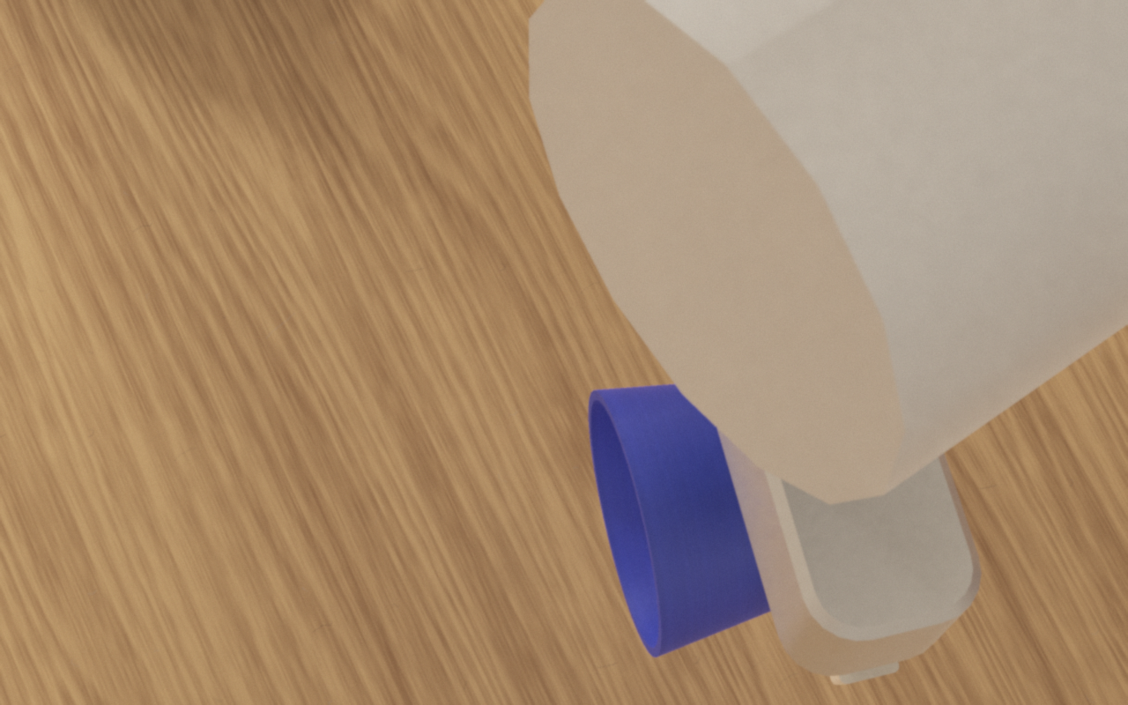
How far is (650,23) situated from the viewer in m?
0.342

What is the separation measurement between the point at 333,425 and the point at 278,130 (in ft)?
0.381

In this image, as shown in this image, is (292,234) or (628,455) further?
(292,234)

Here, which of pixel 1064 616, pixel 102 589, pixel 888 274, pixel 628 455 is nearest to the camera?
pixel 888 274

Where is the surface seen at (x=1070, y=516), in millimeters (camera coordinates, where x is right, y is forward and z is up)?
(189, 768, -61)

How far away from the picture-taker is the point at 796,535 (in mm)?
504

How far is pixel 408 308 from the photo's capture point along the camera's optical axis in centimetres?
75.5

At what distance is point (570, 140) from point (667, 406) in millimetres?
216

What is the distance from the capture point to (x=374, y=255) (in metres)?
0.760

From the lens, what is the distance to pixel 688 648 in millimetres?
731

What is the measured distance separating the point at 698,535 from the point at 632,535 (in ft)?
0.249

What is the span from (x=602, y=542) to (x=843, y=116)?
42.5 centimetres

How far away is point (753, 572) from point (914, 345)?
0.886ft

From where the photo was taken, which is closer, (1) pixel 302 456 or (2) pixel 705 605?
(2) pixel 705 605

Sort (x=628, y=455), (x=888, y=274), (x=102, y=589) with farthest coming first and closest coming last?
(x=102, y=589), (x=628, y=455), (x=888, y=274)

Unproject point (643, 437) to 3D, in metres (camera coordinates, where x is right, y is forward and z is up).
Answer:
(0.023, 0.595, -0.025)

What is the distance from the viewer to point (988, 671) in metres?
0.744

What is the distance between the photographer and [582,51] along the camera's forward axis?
1.221 feet

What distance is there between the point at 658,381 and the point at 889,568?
26.6cm

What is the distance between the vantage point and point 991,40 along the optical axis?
33.6cm

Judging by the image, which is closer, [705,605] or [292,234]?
[705,605]

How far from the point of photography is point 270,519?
0.723 metres

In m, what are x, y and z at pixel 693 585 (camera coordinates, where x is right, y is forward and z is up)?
(0.037, 0.592, -0.067)
